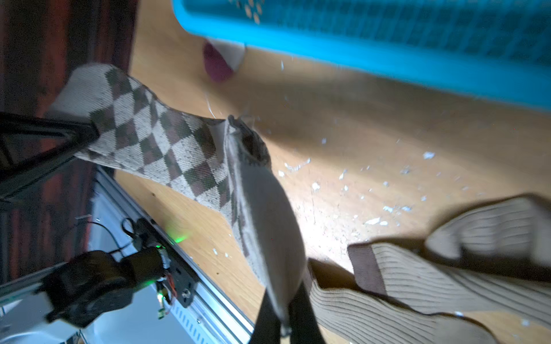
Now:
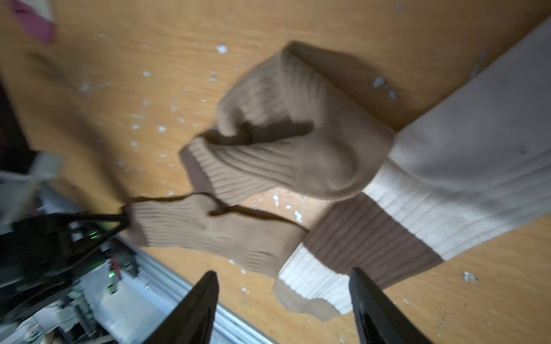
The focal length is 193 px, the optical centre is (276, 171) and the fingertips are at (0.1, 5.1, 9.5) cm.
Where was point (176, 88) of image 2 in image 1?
[357, 163]
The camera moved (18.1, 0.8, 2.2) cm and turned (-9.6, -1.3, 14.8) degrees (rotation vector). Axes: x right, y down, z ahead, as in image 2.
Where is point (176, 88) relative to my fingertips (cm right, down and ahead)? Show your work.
In image 1: (357, 163)
Lens distortion: small
Without the rotation = (357, 163) rotated by (9.6, 1.3, -14.8) degrees = (356, 108)
Shift in x = 356 − 176 = 180 px
Pixels from centre = 356 − 276 = 80 px
Depth = (focal length × move right − pixels from centre × move ahead) ÷ shift = (193 × 18.1 − 80 × 2.2) ÷ 180 = (3493.3 − 176) ÷ 180 = 3317.3 ÷ 180 = 18.4 cm
Right of the camera ≈ -9.5 cm
Down from the camera ≈ -7.4 cm
From the fingertips = (right, down, depth) − fingertips = (-9.5, -7.4, 18.4) − (0.1, 5.1, 9.5) = (-9.6, -12.5, 8.9) cm
If I closed now, would that point be between the fingertips? no
